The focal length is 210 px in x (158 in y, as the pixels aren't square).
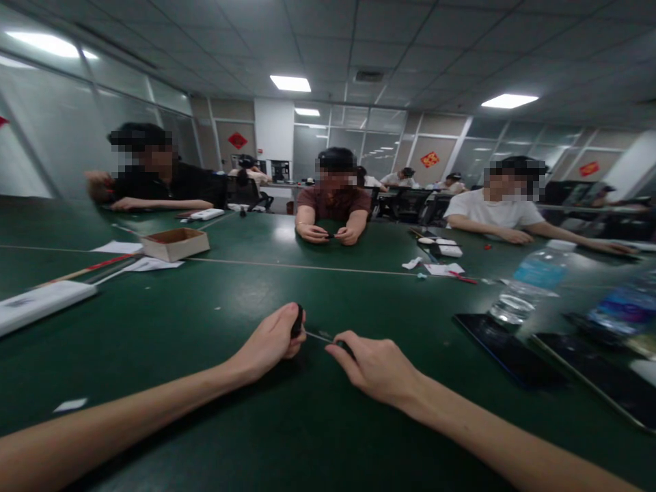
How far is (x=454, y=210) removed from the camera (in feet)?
4.15

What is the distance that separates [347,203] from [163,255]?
0.83m

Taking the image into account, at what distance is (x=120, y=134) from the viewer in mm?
1105

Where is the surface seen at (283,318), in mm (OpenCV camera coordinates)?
(-60, 131, 287)

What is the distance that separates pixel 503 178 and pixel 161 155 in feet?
6.03

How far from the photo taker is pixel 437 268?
2.098ft

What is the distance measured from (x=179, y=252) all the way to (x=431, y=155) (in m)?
6.34

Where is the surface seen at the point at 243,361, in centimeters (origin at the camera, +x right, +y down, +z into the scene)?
(-9.6, 17.4, 24.1)

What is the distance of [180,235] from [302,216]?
47.0 cm

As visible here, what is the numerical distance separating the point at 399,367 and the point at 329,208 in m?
1.02

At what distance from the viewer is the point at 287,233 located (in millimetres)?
849

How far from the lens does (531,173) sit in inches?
44.45

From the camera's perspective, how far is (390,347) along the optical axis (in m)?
0.27

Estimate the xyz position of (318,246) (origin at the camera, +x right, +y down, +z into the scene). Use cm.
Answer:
(-3.3, 0.2, 74.9)

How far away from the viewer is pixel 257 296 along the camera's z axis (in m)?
0.47

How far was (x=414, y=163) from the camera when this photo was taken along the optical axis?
216.99 inches

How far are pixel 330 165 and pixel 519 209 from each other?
1.15m

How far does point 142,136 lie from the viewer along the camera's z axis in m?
1.11
